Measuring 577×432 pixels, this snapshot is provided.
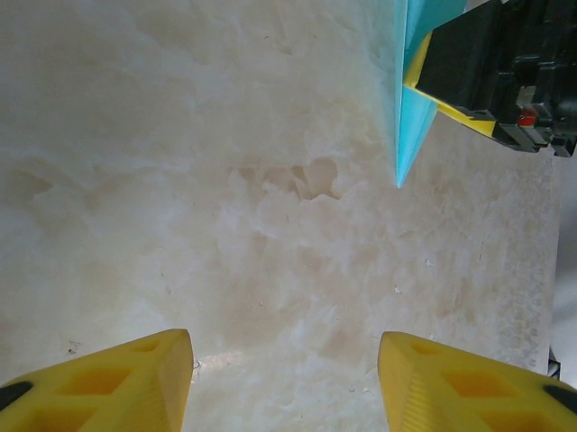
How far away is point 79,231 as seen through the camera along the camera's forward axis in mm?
141

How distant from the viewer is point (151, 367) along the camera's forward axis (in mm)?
71

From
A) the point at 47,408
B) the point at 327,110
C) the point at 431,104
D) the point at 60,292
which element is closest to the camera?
the point at 47,408

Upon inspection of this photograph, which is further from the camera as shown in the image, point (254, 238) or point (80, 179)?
point (254, 238)

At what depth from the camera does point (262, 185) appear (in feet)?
0.649

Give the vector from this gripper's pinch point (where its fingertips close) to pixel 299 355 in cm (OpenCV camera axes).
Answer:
(1.0, 5.2, 13.0)

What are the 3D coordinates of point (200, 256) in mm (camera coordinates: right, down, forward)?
(-41, 19, 176)

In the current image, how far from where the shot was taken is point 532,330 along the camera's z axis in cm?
53.4

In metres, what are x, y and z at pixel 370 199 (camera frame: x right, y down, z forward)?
(0.065, -0.014, 0.261)

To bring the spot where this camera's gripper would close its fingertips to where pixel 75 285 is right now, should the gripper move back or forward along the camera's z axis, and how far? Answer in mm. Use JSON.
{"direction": "forward", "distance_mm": 48}

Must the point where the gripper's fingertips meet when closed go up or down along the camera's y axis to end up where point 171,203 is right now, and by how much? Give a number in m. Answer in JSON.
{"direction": "up", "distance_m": 0.041}

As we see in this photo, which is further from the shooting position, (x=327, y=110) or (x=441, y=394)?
(x=327, y=110)

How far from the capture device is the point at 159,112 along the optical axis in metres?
0.159

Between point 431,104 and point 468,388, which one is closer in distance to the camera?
point 468,388

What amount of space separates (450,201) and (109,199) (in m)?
0.303

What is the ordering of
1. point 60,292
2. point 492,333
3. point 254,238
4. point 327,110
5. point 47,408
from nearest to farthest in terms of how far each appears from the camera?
point 47,408 → point 60,292 → point 254,238 → point 327,110 → point 492,333

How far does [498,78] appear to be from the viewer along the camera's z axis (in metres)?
0.191

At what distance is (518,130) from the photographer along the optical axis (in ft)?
0.651

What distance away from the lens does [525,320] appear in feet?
1.679

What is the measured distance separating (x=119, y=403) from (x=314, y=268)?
0.175 meters

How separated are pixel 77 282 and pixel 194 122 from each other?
87 millimetres

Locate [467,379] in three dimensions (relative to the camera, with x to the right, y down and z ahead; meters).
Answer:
(0.038, 0.033, 0.072)

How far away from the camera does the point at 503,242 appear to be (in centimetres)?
43.6

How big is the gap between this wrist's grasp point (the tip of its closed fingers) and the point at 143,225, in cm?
9.5

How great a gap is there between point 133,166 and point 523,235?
51.8cm

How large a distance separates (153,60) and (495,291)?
1.470ft

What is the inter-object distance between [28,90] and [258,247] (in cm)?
12.3
